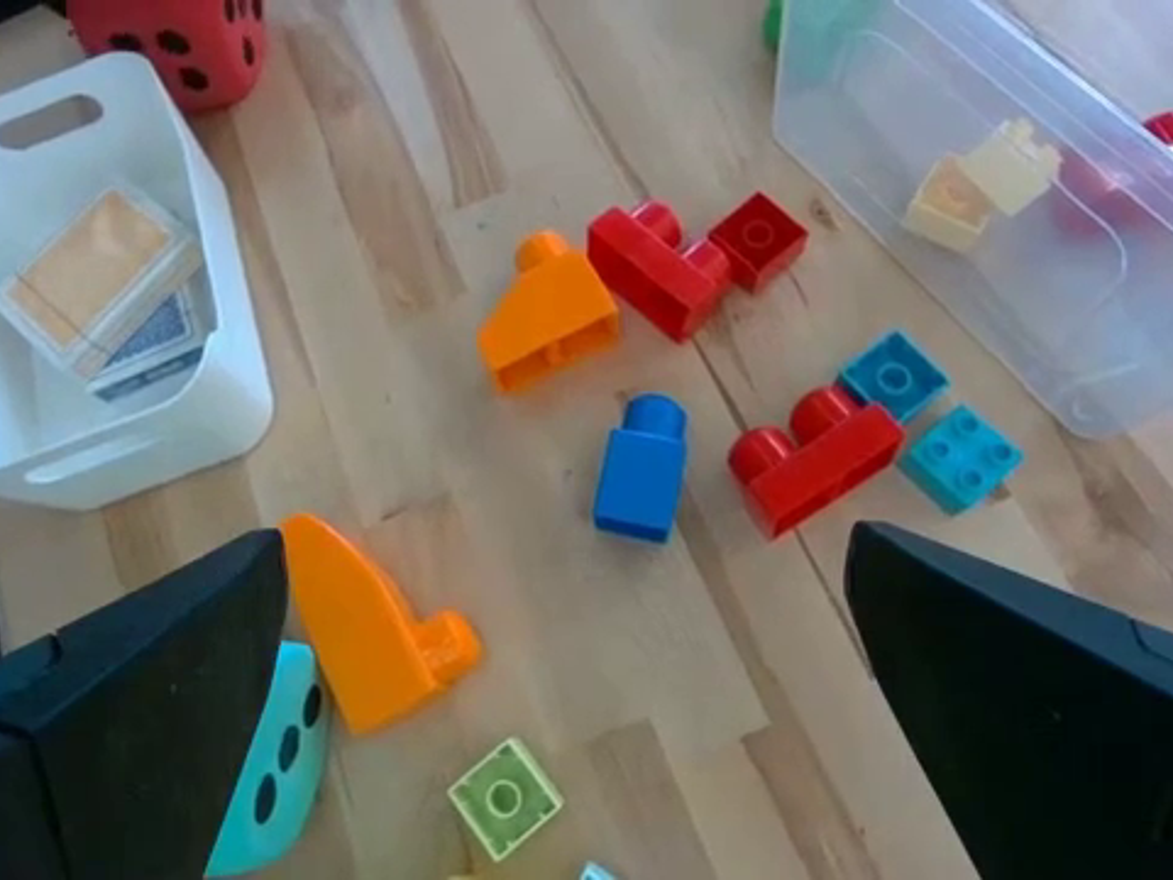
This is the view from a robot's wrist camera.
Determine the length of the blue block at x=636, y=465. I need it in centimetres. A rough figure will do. ~6 centimetres
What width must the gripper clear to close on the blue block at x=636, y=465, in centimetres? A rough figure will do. ~3 centimetres
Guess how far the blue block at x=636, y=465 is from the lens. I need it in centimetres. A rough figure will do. ~33 centimetres
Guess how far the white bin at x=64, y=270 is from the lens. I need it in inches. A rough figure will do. ~15 inches
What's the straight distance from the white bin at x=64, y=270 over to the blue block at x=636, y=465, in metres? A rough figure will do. ~0.29 metres
